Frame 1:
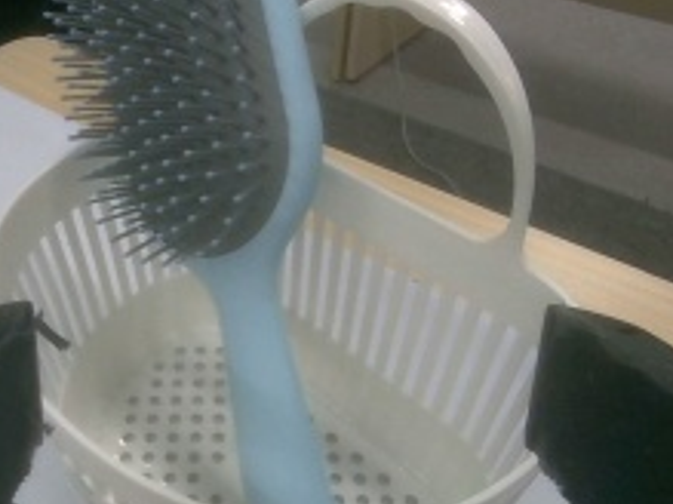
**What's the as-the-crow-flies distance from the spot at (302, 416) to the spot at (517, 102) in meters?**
0.099 m

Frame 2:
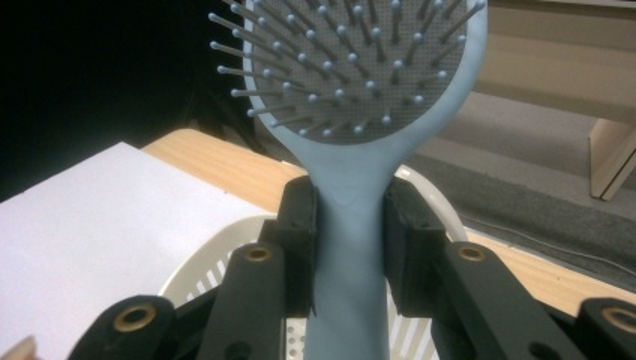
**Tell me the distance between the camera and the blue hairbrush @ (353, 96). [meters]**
0.086 m

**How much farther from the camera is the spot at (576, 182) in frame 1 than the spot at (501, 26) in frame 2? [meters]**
0.352 m

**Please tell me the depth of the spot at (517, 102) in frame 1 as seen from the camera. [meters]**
0.164 m

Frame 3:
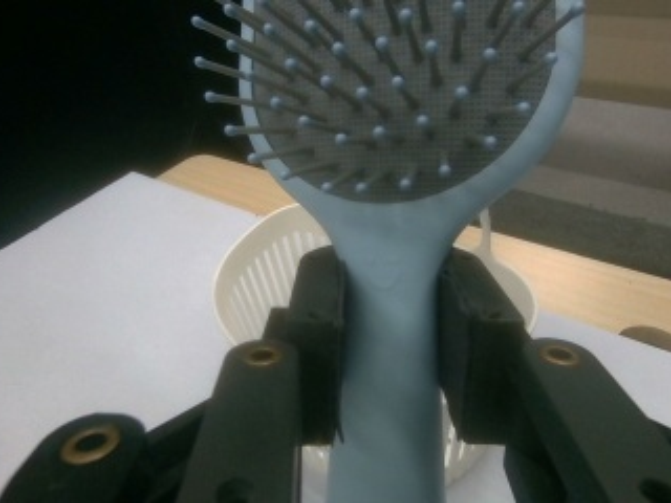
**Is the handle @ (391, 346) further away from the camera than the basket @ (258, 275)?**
Nope

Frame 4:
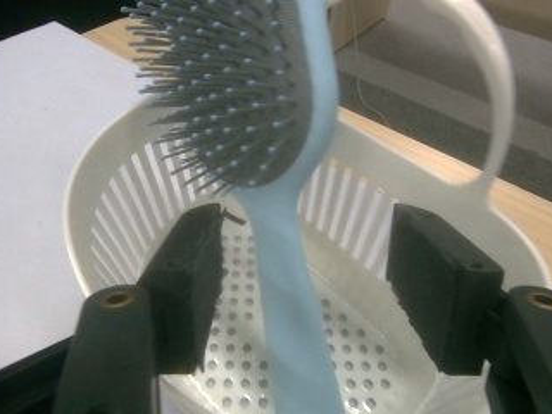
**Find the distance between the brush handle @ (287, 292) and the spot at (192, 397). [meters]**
0.116 m

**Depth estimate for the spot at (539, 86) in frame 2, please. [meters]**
1.262 m

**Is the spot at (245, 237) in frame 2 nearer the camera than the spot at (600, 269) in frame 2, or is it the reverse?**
The spot at (245, 237) in frame 2

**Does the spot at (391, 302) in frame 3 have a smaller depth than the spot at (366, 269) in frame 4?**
Yep

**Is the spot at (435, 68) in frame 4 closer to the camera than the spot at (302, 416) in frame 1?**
Nope

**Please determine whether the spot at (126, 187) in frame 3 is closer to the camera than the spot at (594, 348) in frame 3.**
Nope

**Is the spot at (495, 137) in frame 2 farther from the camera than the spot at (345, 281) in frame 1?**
Yep

